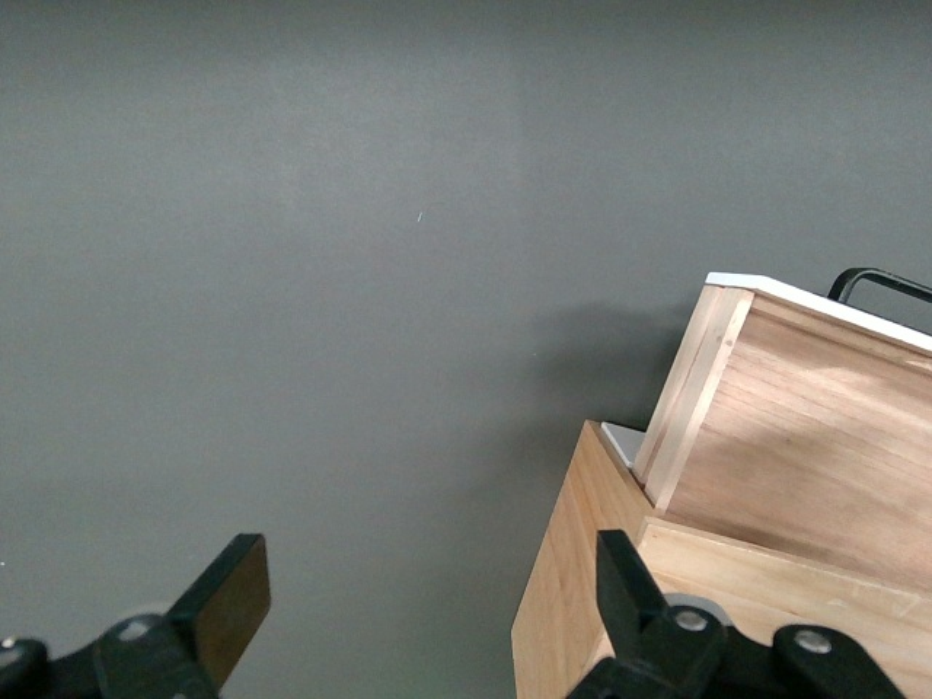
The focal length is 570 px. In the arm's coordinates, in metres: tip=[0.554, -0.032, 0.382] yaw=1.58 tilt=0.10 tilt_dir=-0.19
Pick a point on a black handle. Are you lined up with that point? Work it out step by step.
Black handle: pixel (849, 277)
Going straight down, the gripper lands at: (467, 345)
Error right in the picture ≈ 0.267 m
Error up in the picture ≈ 0.068 m
Picture right, in the arm's axes = (cos(yaw), sin(yaw)) = (cos(1.58), sin(1.58)) = (-0.009, 1.000)
Picture up, in the arm's axes = (-sin(yaw), cos(yaw)) = (-1.000, -0.009)
Move = error right · picture right + error up · picture up = 0.267 · (-0.009, 1.000) + 0.068 · (-1.000, -0.009) = (-0.070, 0.266) m
New position = tip + move = (0.554, -0.032) + (-0.070, 0.266) = (0.484, 0.234) m
Distance to move = √((-0.070)² + 0.266²) = 0.275 m
Lined up (within 0.02 m)? 0.275 ≥ 0.02, so no
